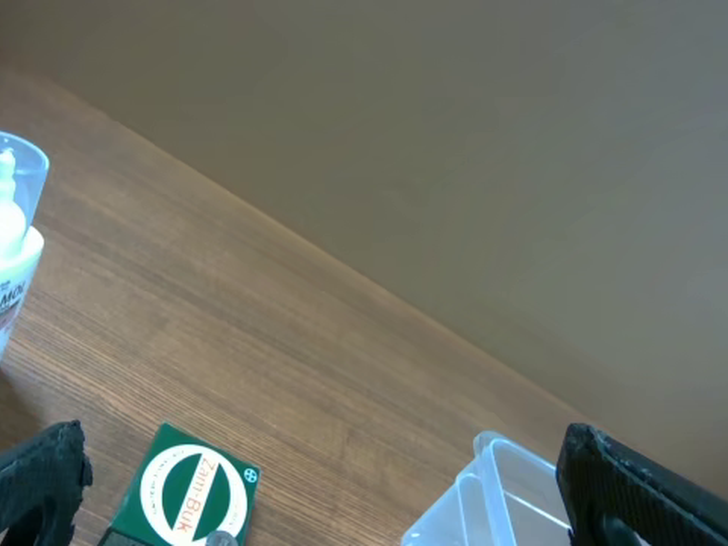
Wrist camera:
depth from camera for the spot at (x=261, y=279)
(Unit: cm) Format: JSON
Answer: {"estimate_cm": 48.2}
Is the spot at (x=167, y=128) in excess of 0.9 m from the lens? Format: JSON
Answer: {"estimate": false}
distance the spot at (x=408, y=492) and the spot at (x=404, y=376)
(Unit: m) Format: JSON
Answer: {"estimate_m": 0.143}
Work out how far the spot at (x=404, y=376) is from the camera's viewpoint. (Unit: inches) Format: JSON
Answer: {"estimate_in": 19.6}
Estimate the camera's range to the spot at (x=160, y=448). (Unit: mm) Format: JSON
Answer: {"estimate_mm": 242}
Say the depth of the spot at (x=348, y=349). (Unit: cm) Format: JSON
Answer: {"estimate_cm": 47.6}
